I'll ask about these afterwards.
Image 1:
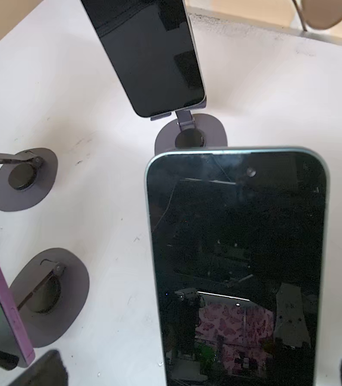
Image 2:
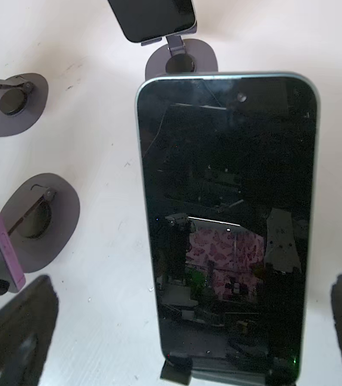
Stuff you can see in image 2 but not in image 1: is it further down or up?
down
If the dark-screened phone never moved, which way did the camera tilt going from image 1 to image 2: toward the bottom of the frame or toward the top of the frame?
toward the bottom of the frame
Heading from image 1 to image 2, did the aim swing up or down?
down
